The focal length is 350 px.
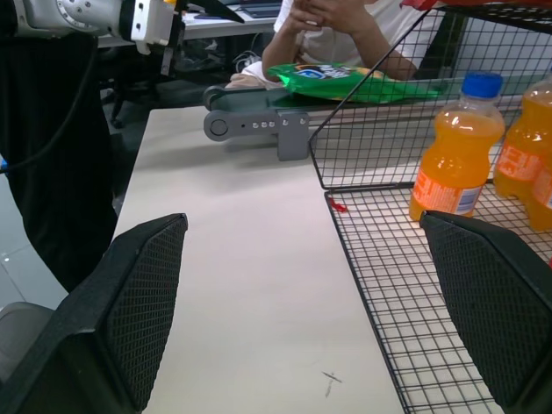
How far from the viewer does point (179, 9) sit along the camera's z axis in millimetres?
382

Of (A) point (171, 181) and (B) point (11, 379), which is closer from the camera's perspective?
(B) point (11, 379)

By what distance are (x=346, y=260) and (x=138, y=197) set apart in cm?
25.4

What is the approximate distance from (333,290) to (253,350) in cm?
8.7

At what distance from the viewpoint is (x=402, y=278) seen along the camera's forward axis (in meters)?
0.312

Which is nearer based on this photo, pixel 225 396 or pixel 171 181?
pixel 225 396

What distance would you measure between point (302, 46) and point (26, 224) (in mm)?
790

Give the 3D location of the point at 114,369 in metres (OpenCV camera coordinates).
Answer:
(-0.028, 0.028, 0.060)

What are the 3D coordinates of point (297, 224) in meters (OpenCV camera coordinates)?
(0.023, 0.018, 0.373)

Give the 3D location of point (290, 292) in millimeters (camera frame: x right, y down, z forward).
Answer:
(13, 73, 299)

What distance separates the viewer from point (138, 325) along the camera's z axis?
67 millimetres

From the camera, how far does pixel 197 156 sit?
1.617 feet

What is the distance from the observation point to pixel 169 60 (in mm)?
394

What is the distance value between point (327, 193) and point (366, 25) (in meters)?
0.485

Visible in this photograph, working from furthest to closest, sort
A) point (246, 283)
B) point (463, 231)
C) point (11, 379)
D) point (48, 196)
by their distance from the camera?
point (48, 196)
point (246, 283)
point (463, 231)
point (11, 379)

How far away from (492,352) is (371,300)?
230 millimetres

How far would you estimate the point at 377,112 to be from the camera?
1.553ft

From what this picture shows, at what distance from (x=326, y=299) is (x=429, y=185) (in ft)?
0.489

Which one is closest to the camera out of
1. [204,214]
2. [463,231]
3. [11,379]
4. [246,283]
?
[11,379]

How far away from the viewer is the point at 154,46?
1.236ft

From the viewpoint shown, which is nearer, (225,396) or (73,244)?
(225,396)

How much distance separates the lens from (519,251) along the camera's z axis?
7.1 cm

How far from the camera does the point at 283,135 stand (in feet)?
1.501
